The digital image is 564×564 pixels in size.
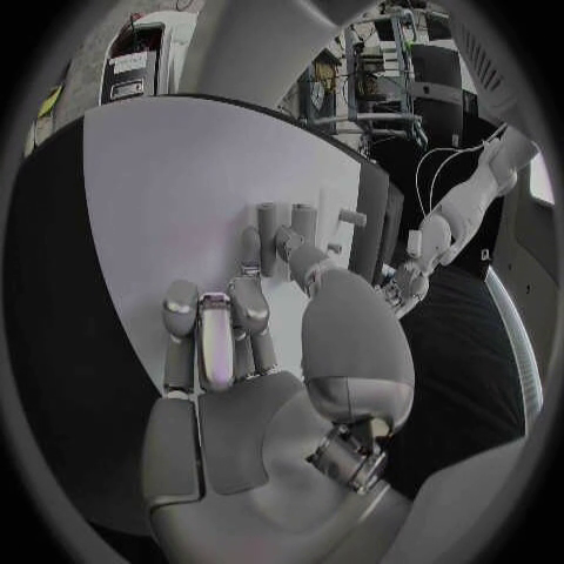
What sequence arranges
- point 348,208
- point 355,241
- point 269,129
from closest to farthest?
point 269,129, point 348,208, point 355,241

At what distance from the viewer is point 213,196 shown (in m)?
0.104

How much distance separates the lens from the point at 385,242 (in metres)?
0.882

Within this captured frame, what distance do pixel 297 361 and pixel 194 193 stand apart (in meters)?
0.273

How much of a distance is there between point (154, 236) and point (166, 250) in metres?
0.011

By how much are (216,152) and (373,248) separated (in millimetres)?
589

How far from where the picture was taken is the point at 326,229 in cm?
22.2

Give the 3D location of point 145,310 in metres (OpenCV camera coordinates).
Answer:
(-0.094, 0.017, 0.087)

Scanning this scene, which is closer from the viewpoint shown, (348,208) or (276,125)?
(276,125)

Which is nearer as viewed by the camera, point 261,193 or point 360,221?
point 261,193

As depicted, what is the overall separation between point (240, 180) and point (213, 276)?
0.217 feet

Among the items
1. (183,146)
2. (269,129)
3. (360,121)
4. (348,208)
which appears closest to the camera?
(183,146)

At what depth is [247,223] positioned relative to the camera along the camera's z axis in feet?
0.431

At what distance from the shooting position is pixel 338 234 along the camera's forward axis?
26.0 centimetres

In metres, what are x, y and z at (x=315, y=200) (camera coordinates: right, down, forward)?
(0.048, -0.082, 0.188)

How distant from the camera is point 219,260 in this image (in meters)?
0.122

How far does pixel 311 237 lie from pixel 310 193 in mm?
58

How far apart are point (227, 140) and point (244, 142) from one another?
16 mm

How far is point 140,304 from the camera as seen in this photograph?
0.275 feet

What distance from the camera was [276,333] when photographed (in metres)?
0.207

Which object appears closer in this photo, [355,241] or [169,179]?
[169,179]

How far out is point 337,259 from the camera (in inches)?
11.05

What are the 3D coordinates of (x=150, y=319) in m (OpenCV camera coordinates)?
(-0.092, 0.022, 0.092)
